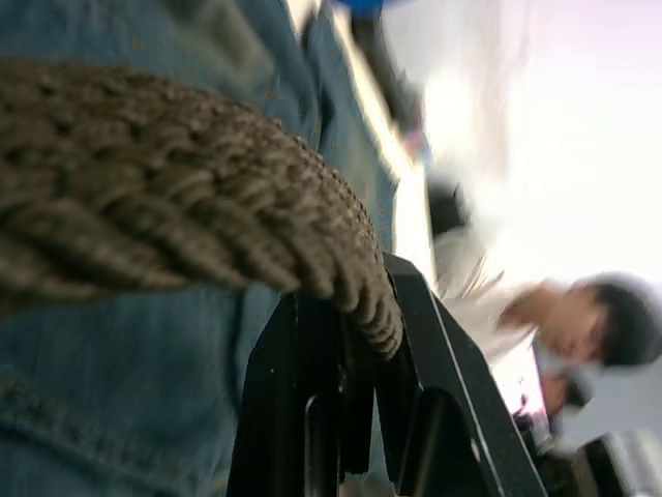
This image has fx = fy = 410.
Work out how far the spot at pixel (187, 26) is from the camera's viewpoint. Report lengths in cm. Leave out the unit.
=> 20.8
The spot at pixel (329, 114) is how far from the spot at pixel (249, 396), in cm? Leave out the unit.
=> 37.5
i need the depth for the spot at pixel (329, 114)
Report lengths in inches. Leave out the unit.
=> 15.8
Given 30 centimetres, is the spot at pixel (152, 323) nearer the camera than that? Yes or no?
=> Yes.
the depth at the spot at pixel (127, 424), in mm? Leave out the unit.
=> 131
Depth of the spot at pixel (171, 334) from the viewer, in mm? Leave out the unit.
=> 153
